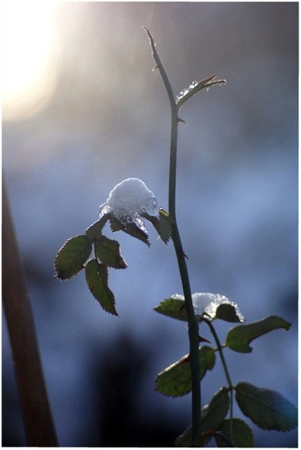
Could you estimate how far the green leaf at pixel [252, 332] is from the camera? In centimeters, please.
approx. 35.9 centimeters

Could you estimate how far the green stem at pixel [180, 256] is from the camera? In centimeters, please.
approx. 27.2 centimeters

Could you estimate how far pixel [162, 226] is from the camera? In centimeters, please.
approx. 27.6 centimeters

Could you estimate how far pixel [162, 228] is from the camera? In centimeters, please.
approx. 27.5 centimeters

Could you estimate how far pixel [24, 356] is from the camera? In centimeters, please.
approx. 35.8 centimeters

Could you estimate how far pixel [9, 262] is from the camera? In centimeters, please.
approx. 38.2 centimeters

